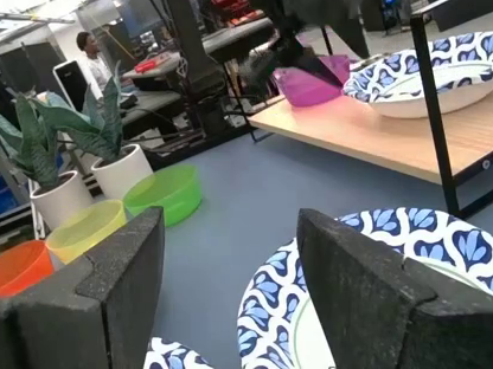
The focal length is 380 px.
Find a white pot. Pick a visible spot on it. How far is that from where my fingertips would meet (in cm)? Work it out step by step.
Where the fingertips would meet: at (232, 222), depth ≈ 10.9 cm
White pot: at (116, 175), depth ≈ 65.2 cm
Ahead = object depth - fingertip depth = 65.2 - 10.9 = 54.3 cm
Right of the fingertips ≈ -14.5 cm
Down from the fingertips ≈ 1.3 cm
Distance = sqrt(ahead^2 + right^2 + down^2) = sqrt(54.3^2 + (-14.5)^2 + 1.3^2) = 56.2 cm
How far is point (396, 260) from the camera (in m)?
0.071
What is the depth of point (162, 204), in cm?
51.7
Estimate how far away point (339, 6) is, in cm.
35.5
